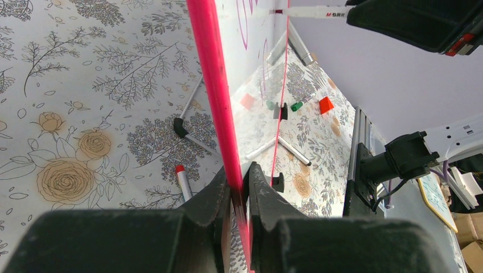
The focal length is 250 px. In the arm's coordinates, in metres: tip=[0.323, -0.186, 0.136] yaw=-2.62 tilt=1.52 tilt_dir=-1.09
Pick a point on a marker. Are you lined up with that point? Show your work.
Marker: pixel (180, 169)
Where the gripper would land if lowered straight down: (157, 222)
Offset right in the image ≈ 0.011 m
Offset up in the image ≈ 0.059 m
Image right, in the arm's axes = (cos(yaw), sin(yaw)) = (cos(-2.62), sin(-2.62)) = (-0.867, -0.498)
Image up, in the arm's axes = (-sin(yaw), cos(yaw)) = (0.498, -0.867)
Move = offset right × image right + offset up × image up = 0.011 × (-0.867, -0.498) + 0.059 × (0.498, -0.867) = (0.020, -0.057) m
Target = tip + move = (0.323, -0.186) + (0.020, -0.057) = (0.343, -0.243) m
Length of the move = √(0.020² + (-0.057)²) = 0.060 m
Lined up (within 0.02 m)? 0.060 ≥ 0.02, so no
